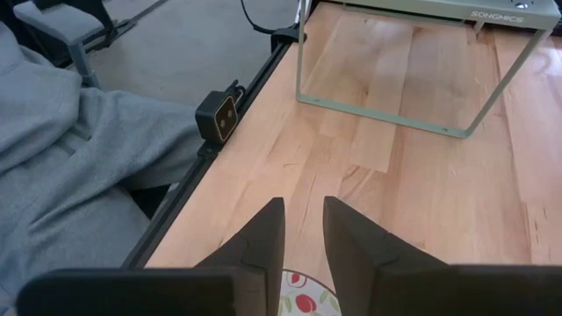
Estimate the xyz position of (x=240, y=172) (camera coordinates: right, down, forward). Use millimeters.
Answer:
(-45, 14, 334)

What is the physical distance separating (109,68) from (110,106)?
1.683 meters

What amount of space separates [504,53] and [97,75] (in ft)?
7.346

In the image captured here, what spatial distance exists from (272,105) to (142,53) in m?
2.103

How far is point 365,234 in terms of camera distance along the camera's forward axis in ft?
0.242

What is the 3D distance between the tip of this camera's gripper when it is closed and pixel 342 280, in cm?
3.1

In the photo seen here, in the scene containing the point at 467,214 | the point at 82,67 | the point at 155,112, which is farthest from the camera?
the point at 82,67

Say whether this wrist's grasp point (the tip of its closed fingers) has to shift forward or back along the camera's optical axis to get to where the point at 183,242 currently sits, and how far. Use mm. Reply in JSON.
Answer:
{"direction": "forward", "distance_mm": 174}

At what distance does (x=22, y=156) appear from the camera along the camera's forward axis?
1.684 ft

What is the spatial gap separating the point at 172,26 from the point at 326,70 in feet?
7.689

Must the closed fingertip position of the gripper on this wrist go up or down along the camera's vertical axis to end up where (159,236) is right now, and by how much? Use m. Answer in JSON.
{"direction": "down", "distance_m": 0.058}

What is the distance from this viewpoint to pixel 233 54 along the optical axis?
205.5cm

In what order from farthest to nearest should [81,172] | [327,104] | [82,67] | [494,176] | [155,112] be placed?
1. [82,67]
2. [155,112]
3. [81,172]
4. [327,104]
5. [494,176]

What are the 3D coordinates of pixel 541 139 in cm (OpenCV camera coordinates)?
(33.5, -2.8, 35.9)

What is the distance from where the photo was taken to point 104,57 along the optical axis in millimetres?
2090

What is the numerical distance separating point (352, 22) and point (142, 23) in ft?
8.009

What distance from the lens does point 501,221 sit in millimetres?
290

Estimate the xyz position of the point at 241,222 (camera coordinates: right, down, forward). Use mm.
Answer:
(-38, 64, 295)

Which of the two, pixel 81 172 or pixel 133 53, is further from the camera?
pixel 133 53

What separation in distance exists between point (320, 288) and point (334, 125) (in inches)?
9.07

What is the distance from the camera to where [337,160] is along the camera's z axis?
0.343 meters

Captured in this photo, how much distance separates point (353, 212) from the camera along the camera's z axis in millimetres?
90

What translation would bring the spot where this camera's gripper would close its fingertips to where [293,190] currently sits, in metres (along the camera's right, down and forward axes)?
(0.007, 0.014, 0.209)

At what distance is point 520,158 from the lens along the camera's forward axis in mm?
341

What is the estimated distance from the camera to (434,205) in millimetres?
303

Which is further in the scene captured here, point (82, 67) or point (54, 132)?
point (82, 67)
